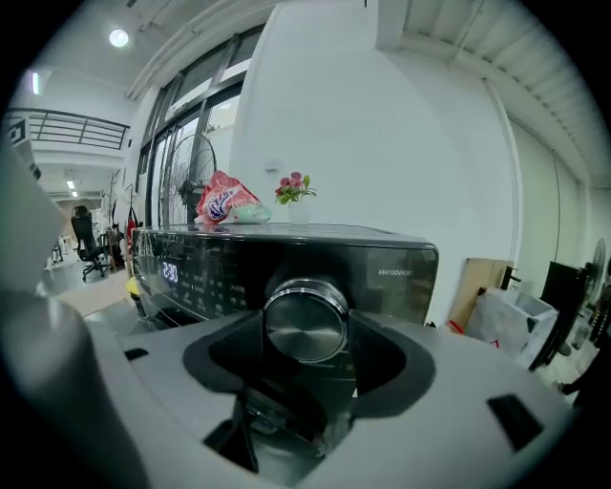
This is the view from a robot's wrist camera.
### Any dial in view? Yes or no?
yes

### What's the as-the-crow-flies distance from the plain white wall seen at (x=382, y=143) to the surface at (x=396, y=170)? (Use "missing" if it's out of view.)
18.7 centimetres

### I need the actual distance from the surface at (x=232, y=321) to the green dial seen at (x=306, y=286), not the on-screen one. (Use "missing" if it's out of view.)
missing

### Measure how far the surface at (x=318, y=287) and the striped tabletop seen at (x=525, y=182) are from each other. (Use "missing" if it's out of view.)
missing

